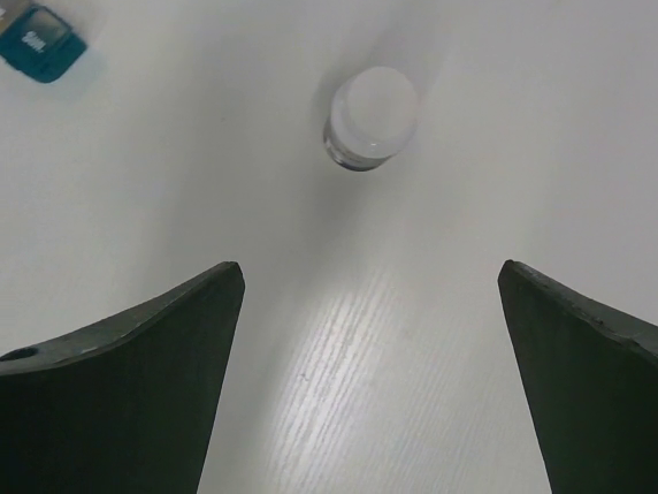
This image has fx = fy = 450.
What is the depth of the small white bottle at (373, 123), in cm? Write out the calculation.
Physical size ≈ 4.8 cm
Edge pixels: (345, 83), (395, 154)
Apparent size = √((395 − 345)² + (154 − 83)²) = 87 px
Depth = focal length × physical size ÷ apparent size = 450 × 4.8 ÷ 87 = 24.8 cm
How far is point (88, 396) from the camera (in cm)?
7.0
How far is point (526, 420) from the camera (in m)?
0.336
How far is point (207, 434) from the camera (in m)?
0.120
